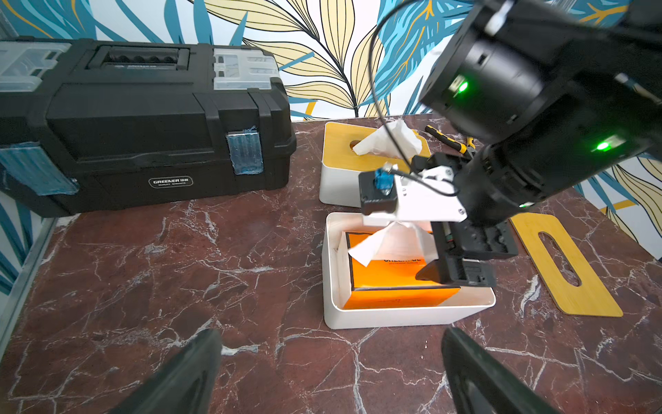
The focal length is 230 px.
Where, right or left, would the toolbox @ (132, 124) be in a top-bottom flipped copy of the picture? Left.
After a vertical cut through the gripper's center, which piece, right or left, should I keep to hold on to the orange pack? Right.
